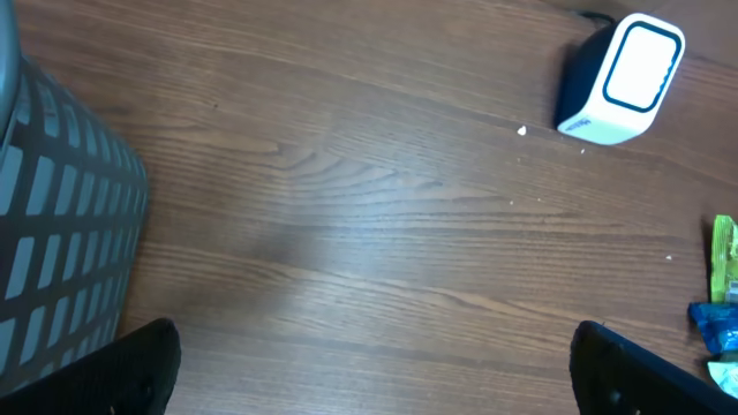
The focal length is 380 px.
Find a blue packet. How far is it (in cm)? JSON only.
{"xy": [713, 316], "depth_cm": 47.7}
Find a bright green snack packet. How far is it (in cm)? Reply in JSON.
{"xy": [721, 246], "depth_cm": 48.9}
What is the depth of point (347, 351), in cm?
40.1
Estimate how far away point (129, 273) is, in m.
0.339
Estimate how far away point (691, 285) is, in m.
0.501
